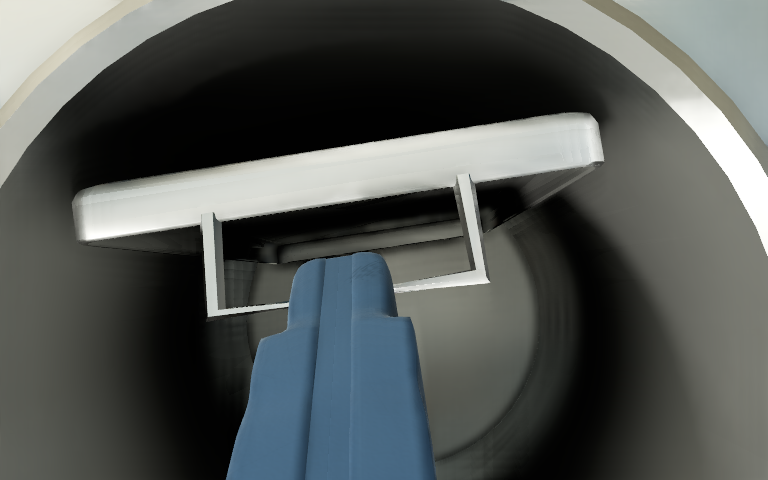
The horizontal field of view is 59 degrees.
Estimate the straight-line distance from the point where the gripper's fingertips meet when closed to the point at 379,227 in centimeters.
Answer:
29.6

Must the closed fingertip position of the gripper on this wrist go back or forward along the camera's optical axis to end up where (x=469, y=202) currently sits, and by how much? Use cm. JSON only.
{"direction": "forward", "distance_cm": 2.6}

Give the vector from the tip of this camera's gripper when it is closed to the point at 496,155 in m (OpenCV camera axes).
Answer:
(0.038, -0.039, 0.029)

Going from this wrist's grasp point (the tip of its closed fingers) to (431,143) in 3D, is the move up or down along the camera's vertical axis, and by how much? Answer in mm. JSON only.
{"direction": "up", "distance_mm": 42}

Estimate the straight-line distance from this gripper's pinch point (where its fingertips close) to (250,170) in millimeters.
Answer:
55

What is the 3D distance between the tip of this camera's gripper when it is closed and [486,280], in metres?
0.040

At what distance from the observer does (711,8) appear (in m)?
0.167

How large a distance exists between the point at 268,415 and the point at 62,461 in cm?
15.6

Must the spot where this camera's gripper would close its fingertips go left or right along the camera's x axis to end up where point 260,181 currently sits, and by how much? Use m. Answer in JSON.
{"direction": "left", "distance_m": 0.026}

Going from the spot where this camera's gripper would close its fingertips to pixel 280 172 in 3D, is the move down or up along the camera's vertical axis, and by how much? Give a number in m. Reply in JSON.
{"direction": "up", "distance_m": 0.034}

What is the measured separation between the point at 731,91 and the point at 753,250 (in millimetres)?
40

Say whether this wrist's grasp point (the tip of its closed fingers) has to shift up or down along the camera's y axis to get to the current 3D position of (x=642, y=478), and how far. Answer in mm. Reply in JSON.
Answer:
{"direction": "down", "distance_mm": 70}

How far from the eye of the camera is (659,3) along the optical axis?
16.8 cm

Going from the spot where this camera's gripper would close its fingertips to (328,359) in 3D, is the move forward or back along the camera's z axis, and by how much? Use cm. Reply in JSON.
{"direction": "back", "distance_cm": 4.2}

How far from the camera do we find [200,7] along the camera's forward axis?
0.171m

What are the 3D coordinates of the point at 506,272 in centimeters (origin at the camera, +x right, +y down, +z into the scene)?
(8.7, 2.3, 48.1)

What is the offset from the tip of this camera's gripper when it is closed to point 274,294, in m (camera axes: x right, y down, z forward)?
(-0.071, 0.023, 0.333)

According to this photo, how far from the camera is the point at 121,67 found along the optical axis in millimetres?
176

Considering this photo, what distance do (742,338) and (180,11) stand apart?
0.568 feet

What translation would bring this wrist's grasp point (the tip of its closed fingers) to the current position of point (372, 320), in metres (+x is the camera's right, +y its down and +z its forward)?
(0.006, -0.002, -0.034)
